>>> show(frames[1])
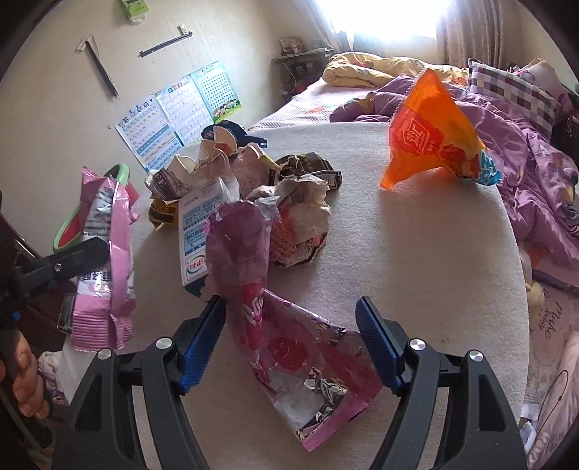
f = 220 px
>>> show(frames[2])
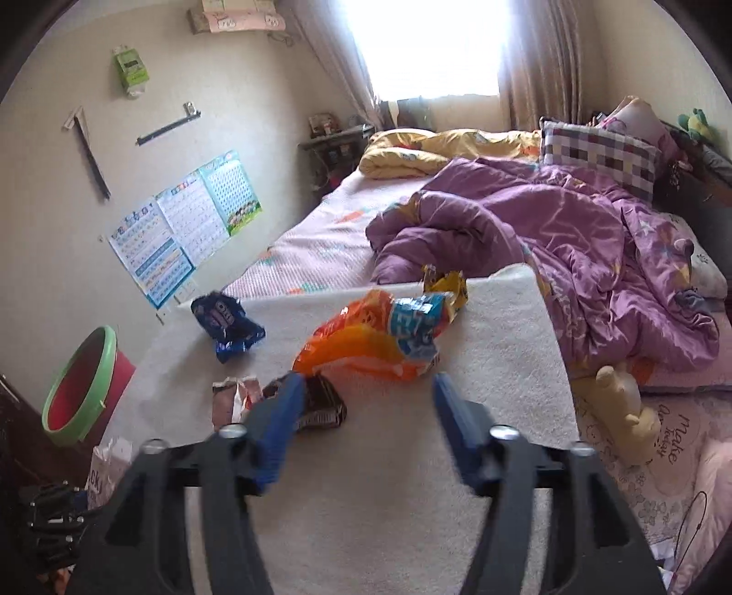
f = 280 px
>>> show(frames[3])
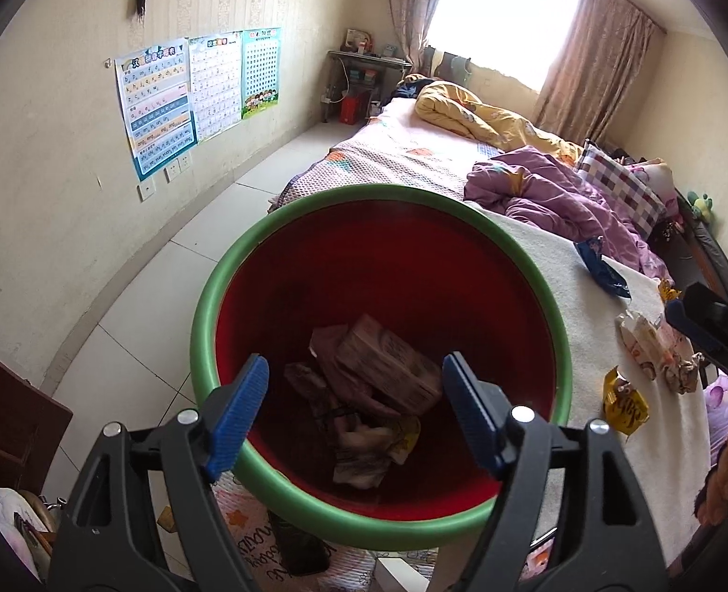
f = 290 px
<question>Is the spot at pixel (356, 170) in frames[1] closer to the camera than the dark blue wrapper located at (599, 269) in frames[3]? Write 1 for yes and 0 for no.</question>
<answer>1</answer>
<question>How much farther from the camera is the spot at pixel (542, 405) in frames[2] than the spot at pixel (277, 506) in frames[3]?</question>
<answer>8.9 cm.</answer>
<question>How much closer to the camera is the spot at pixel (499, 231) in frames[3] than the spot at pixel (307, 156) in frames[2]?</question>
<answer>223.8 cm.</answer>
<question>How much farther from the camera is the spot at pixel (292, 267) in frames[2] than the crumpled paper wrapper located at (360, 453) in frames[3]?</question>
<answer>76.9 cm.</answer>
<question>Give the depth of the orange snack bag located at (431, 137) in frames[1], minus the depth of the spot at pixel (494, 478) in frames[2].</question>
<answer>8.3 cm.</answer>
